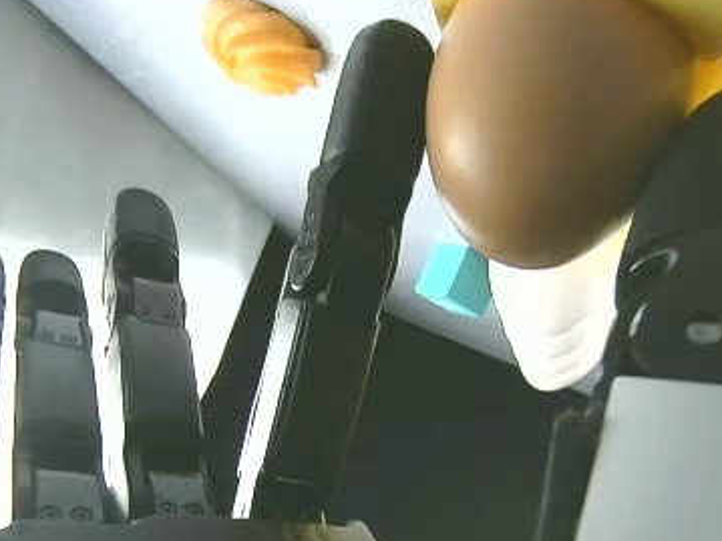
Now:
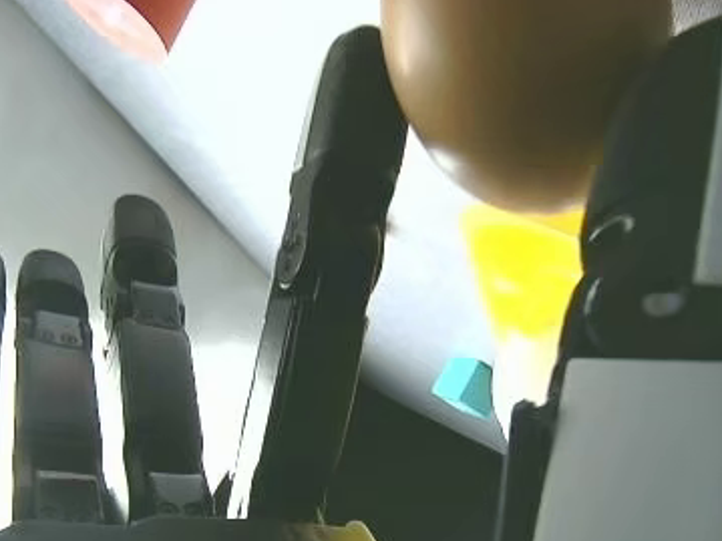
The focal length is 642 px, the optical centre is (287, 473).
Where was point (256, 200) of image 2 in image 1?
[178, 75]
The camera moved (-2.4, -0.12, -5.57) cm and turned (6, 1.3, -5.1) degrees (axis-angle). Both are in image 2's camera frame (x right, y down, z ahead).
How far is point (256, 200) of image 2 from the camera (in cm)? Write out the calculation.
Match in image 1: (178, 75)
Lens distortion: too large to triangulate
Estimated depth: about 36.1 cm
